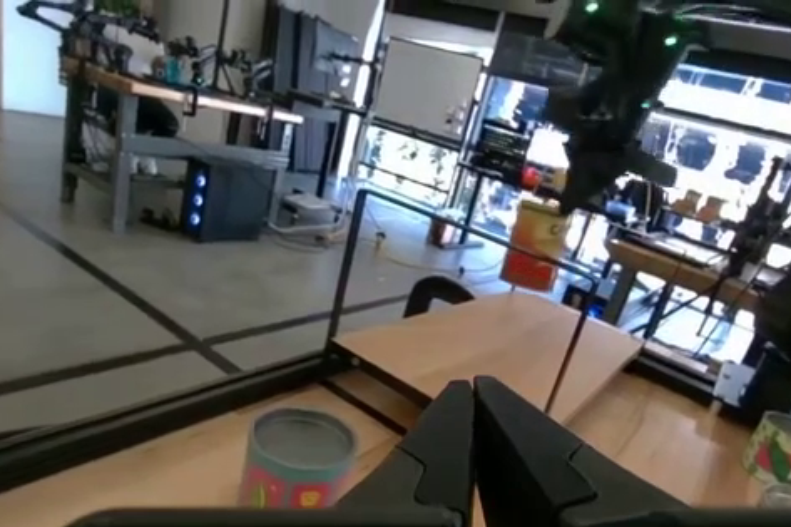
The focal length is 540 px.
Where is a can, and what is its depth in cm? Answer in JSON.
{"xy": [301, 442], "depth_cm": 32.7}
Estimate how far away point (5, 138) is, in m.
4.362
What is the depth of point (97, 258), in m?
2.800
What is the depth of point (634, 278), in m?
2.040
